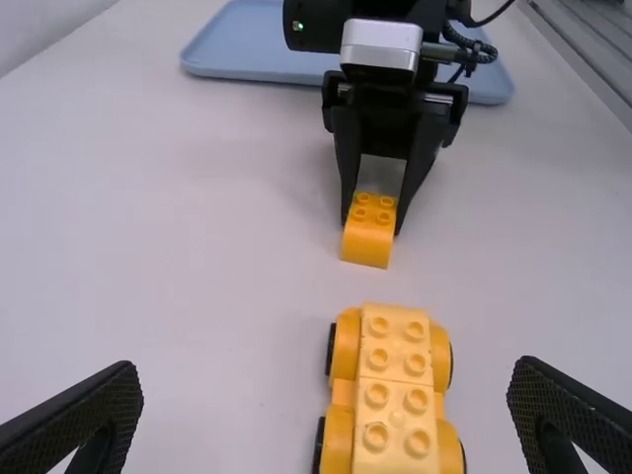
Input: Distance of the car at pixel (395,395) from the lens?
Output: 15.8 cm
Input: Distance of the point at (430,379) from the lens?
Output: 16.4 cm
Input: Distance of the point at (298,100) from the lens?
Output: 40.8 cm
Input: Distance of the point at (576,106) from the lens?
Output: 44.2 cm
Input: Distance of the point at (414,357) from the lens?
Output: 16.8 cm
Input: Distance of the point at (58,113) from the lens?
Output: 36.5 cm
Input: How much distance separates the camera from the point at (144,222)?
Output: 27.2 cm
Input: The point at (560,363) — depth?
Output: 21.6 cm
